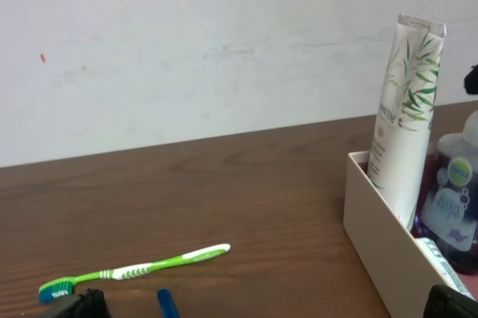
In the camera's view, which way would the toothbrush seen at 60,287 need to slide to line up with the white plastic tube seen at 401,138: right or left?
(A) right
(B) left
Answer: A
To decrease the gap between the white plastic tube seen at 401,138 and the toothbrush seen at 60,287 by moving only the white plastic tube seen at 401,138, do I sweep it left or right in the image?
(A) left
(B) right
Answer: A
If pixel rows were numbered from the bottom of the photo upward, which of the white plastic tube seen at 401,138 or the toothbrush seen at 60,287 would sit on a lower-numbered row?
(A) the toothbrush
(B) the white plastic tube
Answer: A
